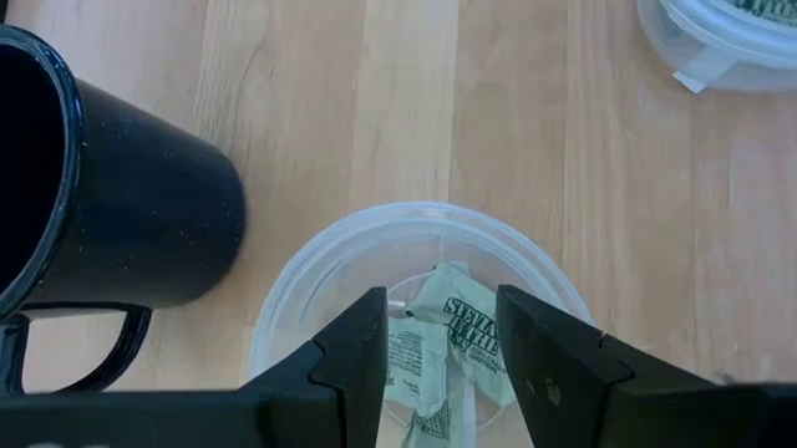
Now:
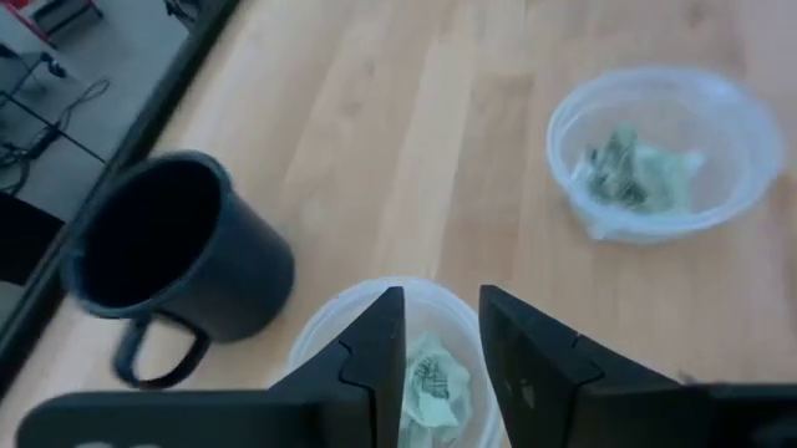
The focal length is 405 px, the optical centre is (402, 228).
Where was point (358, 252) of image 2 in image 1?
[331, 153]
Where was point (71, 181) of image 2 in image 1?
out of view
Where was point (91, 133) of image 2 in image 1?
out of view
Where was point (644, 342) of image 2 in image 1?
[772, 244]
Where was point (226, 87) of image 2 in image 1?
out of view
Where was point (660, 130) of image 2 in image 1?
out of view
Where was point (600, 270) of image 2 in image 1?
[701, 141]
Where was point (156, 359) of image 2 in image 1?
[95, 329]
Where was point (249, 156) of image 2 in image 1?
[147, 25]
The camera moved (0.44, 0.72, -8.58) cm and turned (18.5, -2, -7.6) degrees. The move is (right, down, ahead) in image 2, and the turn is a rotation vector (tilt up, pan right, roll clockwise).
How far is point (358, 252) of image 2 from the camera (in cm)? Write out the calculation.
Same point in image 1: (331, 153)
Lens distortion: small
Corrected for the turn = (331, 153) rotated by (-18.5, 2, 7.6) degrees = (348, 277)
Parallax in y = 277 - 252 = 25 px
Pixels from centre = 277 - 228 = 49 px
Depth = (focal length · move down - pixels from centre · move ahead) / parallax = (405 · 0.72 - 49 · (-8.58)) / 25 = (291.6 - (-420.42)) / 25 = 712.02 / 25 = 28.5 cm
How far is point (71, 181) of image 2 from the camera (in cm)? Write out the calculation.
Same point in image 1: out of view, so can't triangulate
Estimated depth ≈ 199.2 cm
